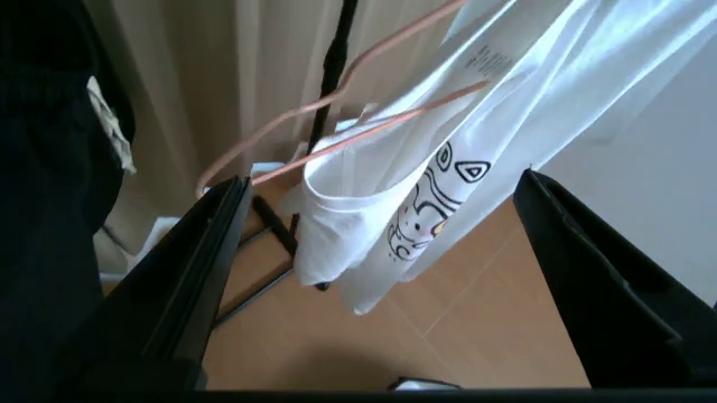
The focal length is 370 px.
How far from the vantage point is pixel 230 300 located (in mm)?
1137

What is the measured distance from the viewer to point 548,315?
1.362 m

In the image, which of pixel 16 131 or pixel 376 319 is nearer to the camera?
pixel 16 131

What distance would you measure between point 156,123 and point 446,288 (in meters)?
1.060

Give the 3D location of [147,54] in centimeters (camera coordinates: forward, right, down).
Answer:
(62.8, -36.7, -25.4)

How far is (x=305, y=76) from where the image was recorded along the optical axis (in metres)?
1.034

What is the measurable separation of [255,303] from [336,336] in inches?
10.98

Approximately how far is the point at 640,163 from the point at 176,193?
1510 millimetres

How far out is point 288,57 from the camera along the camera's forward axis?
0.947 meters

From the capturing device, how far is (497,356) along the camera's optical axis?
4.079 feet

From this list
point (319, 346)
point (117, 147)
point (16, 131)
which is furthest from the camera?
point (319, 346)

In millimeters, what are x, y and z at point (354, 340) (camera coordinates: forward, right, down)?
(1165, -9, 456)

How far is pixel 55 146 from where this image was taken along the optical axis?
0.269 m

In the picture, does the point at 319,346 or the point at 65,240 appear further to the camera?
the point at 319,346

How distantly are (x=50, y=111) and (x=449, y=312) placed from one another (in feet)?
4.101

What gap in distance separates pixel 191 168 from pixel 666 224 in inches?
63.02

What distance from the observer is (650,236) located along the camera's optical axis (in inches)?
53.17

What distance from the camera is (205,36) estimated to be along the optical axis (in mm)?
700

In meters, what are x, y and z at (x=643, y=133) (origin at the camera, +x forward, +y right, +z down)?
(1.201, 0.952, -0.218)

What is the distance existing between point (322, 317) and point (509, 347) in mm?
668

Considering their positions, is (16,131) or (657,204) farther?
(657,204)

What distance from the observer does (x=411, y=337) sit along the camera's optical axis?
3.970 ft

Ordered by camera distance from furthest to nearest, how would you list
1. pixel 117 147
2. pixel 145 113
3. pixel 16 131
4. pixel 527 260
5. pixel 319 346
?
pixel 527 260 → pixel 319 346 → pixel 145 113 → pixel 117 147 → pixel 16 131
